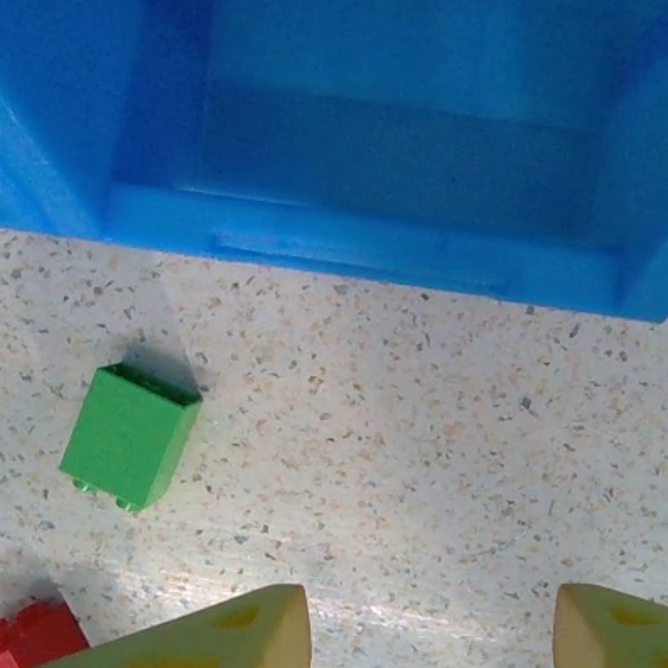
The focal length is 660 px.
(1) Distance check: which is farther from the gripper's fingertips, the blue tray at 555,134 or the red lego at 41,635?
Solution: the red lego
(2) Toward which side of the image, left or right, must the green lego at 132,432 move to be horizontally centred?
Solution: right
